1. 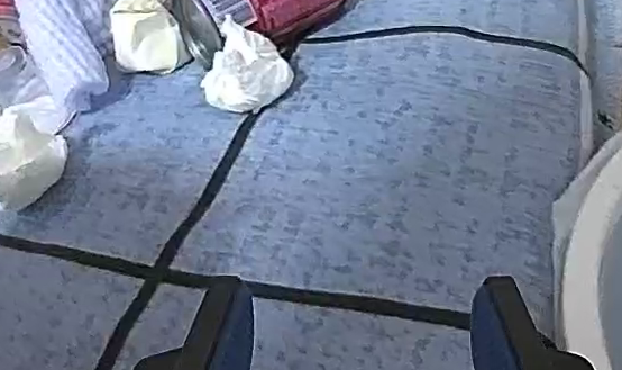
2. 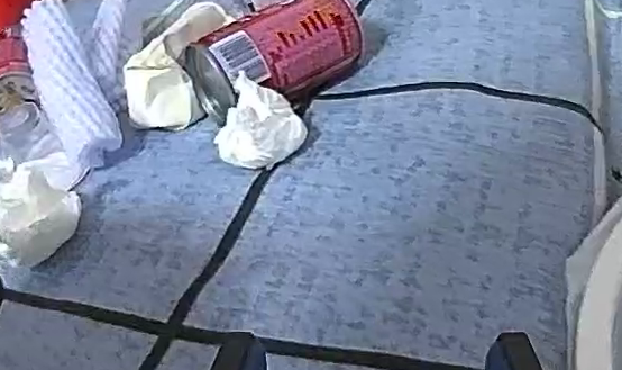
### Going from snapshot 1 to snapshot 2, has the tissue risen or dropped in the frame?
dropped

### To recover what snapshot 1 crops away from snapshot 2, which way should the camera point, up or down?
up

